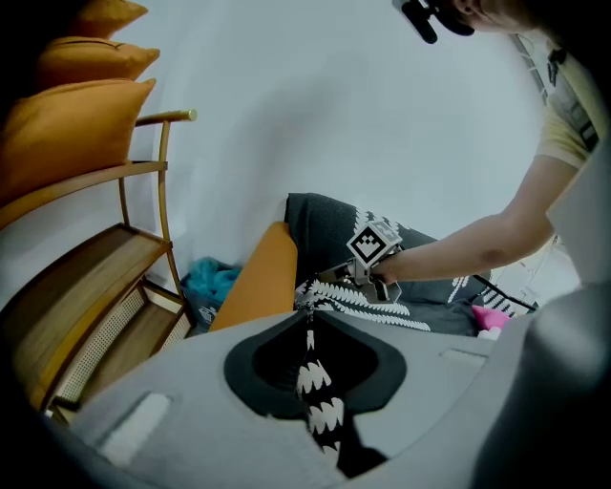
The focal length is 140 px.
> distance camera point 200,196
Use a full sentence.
Point 200,196 has a depth from the camera of 431 mm.
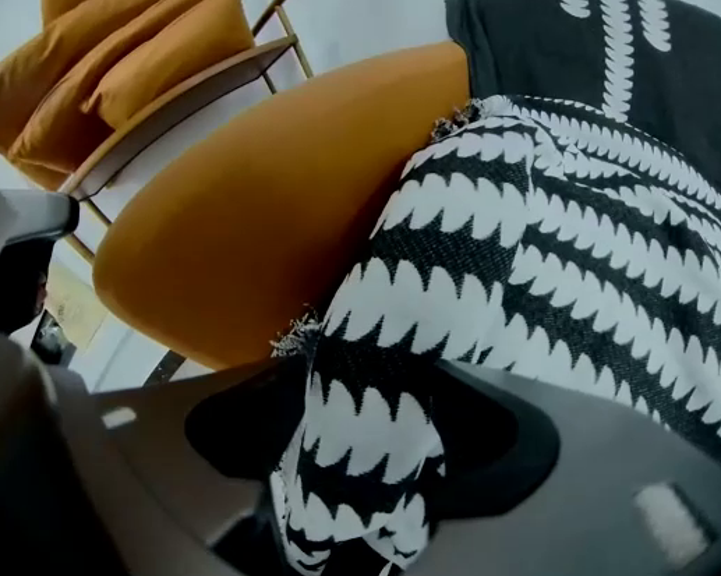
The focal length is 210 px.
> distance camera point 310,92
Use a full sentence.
Point 310,92 has a depth from the camera of 131 mm.
